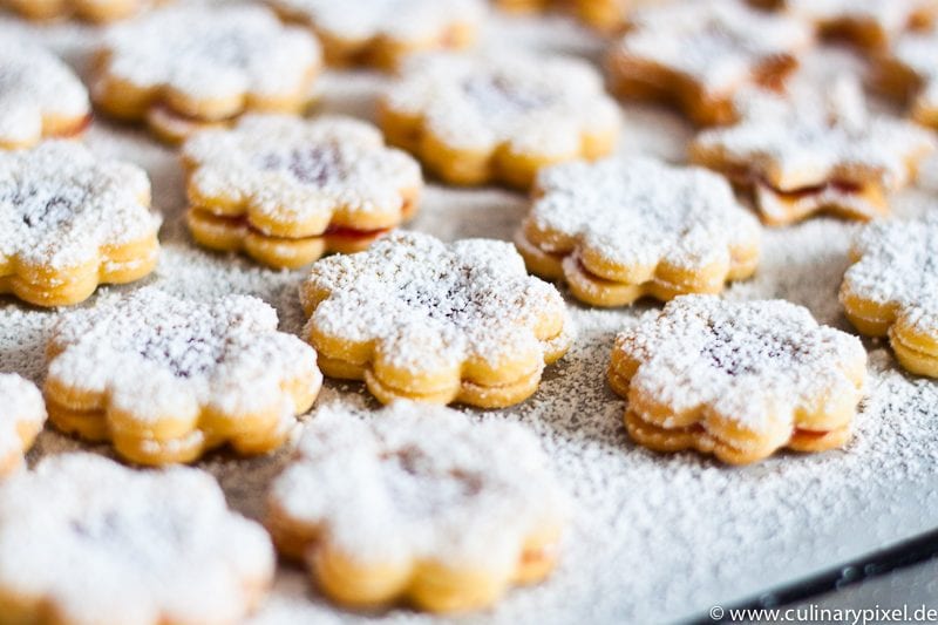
Operator: So how far is the cookie near x=417, y=508 from the top cookie layer near x=504, y=101?
Robot: It comes to 0.124 metres.
Operator: Which object, the top cookie layer near x=504, y=101 or the cookie near x=417, y=508, has more distance to the camera?
Robot: The top cookie layer lies farther out.
Operator: From the camera, how far is the point at x=760, y=28?
Robot: Around 0.377 metres.
Operator: What's the depth of the point at x=417, y=77 in this frame?
Robot: Close to 0.344 metres.
Operator: Guess how far the point at x=843, y=437 is from the lens.
Robot: Close to 0.269 metres.
Operator: What's the depth of the point at x=838, y=358 in this frame?
Robot: It's 0.272 metres away.
Operator: What's the distance between the point at x=843, y=437 and the point at x=760, y=28?
Robot: I get 0.136 metres.
Operator: Not the pixel distance, the real one: how far is the point at x=838, y=358 from the point at x=417, y=77?
Robot: approx 0.114 metres
